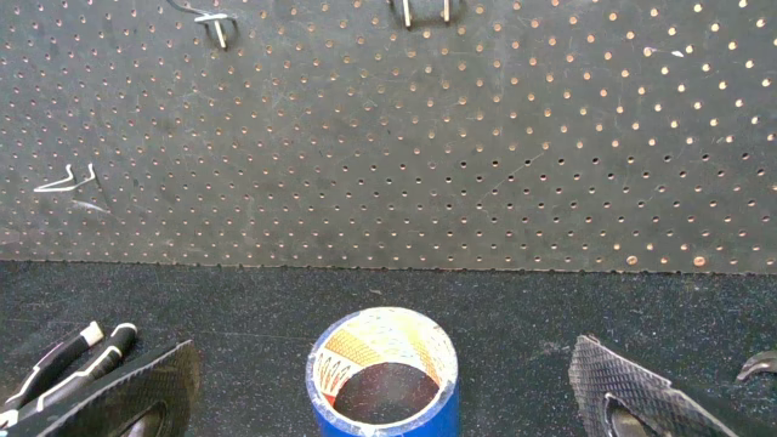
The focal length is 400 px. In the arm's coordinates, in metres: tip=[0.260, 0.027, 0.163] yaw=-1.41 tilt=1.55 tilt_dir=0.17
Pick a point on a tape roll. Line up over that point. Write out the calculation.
Tape roll: pixel (384, 335)
Where the gripper would land: below the picture
Offset right in the picture ≈ -0.017 m
Offset up in the picture ≈ 0.127 m
Picture right, in the arm's axes = (cos(yaw), sin(yaw)) = (cos(-1.41), sin(-1.41)) = (0.160, -0.987)
Picture up, in the arm's axes = (-sin(yaw), cos(yaw)) = (0.987, 0.160)
Move = offset right × picture right + offset up × picture up = -0.017 × (0.160, -0.987) + 0.127 × (0.987, 0.160) = (0.123, 0.037) m
Target = tip + move = (0.260, 0.027) + (0.123, 0.037) = (0.383, 0.064) m
Length of the move = √(0.123² + 0.037²) = 0.128 m
Already lined up (within 0.02 m)? 0.128 ≥ 0.02, so no
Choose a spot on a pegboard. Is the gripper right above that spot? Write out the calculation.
Pegboard: pixel (536, 135)
Where the gripper would land: below the picture
Offset right in the picture ≈ 0.108 m
Offset up in the picture ≈ 0.232 m
Picture right, in the arm's axes = (cos(yaw), sin(yaw)) = (cos(-1.41), sin(-1.41)) = (0.160, -0.987)
Picture up, in the arm's axes = (-sin(yaw), cos(yaw)) = (0.987, 0.160)
Move = offset right × picture right + offset up × picture up = 0.108 × (0.160, -0.987) + 0.232 × (0.987, 0.160) = (0.246, -0.069) m
Target = tip + move = (0.260, 0.027) + (0.246, -0.069) = (0.506, -0.042) m
Length of the move = √(0.246² + (-0.069)²) = 0.255 m
Lined up (within 0.02 m)? 0.255 ≥ 0.02, so no
